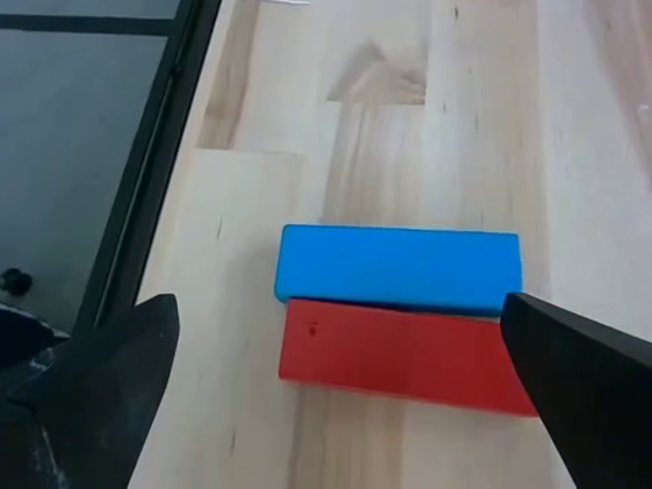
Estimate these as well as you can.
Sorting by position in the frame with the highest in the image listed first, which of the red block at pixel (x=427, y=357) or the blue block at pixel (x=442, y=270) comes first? the blue block
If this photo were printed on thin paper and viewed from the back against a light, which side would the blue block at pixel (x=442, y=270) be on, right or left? left
